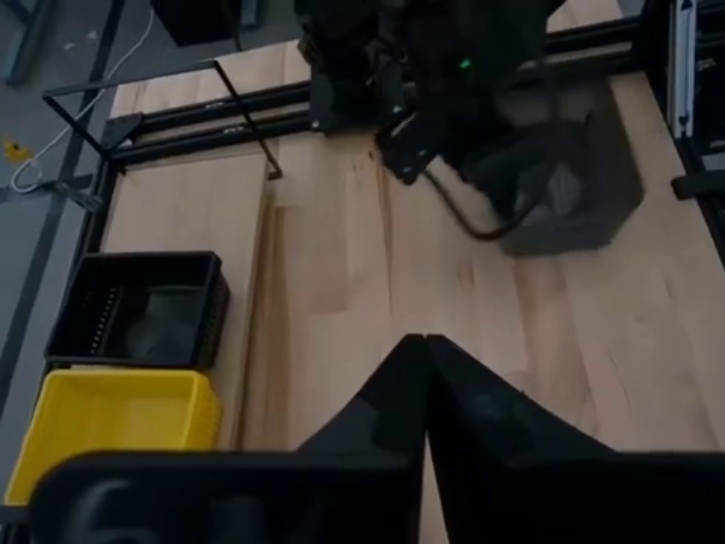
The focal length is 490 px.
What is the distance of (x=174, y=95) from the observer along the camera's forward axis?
0.763 meters

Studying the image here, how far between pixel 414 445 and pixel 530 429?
0.016m

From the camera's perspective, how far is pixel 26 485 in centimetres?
41.7

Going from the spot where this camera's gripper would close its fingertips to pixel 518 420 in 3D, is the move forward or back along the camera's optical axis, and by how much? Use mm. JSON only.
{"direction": "back", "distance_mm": 43}

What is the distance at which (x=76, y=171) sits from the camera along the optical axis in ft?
6.668

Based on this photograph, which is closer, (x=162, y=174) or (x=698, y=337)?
(x=698, y=337)

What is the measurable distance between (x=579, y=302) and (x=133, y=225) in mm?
533

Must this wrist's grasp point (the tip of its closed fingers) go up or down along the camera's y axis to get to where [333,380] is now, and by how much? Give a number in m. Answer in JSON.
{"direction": "down", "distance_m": 0.093}

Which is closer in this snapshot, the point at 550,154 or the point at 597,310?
the point at 550,154

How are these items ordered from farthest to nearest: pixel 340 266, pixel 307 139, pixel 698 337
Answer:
pixel 307 139, pixel 340 266, pixel 698 337

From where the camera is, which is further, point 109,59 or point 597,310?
point 109,59

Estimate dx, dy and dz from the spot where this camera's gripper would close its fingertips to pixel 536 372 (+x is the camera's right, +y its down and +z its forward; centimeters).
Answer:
(15.6, 7.8, 36.1)

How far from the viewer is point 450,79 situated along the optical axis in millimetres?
369

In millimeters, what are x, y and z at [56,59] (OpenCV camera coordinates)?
(-1489, -1036, 2453)

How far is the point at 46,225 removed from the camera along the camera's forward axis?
1935 mm

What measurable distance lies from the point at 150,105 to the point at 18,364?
133.6 centimetres

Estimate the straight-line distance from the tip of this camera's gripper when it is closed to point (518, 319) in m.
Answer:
0.417

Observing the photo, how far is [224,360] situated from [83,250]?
0.284 metres

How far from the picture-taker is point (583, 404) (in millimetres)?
447

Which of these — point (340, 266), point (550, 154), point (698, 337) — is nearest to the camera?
point (550, 154)

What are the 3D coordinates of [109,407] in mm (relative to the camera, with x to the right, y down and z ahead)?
(-249, 134, 492)

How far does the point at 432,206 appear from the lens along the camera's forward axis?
0.587 meters

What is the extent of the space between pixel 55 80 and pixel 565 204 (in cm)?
264.1

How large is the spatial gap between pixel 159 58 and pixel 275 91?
6.207ft

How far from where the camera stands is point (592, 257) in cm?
50.8

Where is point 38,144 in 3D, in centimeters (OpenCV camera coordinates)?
(-140.0, -55.2, 217.9)

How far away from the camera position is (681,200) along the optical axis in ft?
1.673
